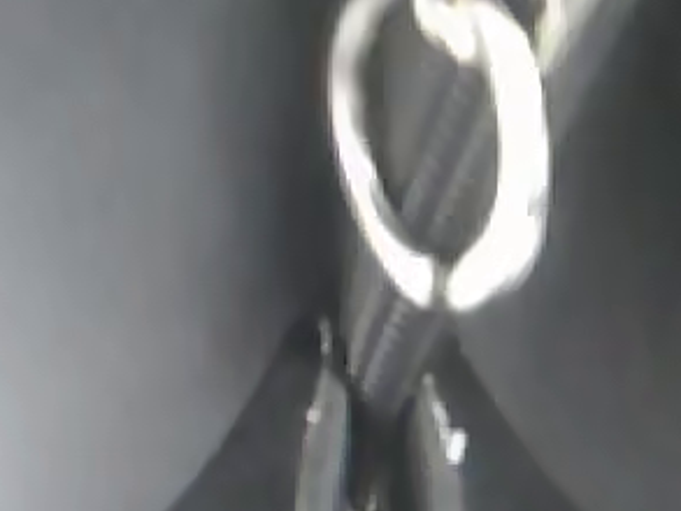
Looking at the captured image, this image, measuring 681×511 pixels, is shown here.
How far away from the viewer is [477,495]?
87 millimetres

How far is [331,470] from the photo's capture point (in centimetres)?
9.5

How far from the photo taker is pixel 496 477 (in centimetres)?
9.0

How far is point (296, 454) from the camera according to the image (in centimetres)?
9.3

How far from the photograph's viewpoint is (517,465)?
91 millimetres

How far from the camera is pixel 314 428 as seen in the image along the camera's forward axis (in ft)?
0.317

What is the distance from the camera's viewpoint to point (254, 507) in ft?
0.281

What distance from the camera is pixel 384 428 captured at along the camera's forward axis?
110 millimetres
